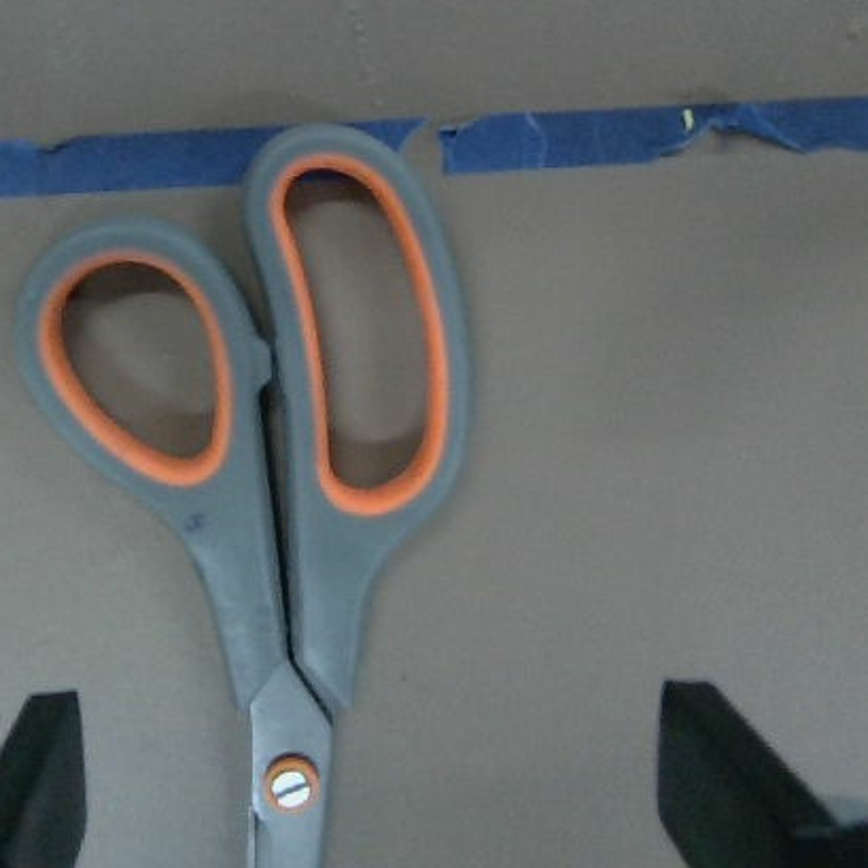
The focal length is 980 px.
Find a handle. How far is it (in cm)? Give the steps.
Pixel: (344, 527)
Opposite edges: (288, 420), (467, 401)
Span in the image = √((467 − 288)² + (420 − 401)²) = 180 px
Actual span ≈ 3.4 cm
Distance from the camera = focal length × actual span ÷ span in the image = 980 × 3.4 ÷ 180 = 18.5 cm
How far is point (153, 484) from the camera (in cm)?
17.8
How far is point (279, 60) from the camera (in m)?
0.173
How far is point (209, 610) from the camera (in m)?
0.187
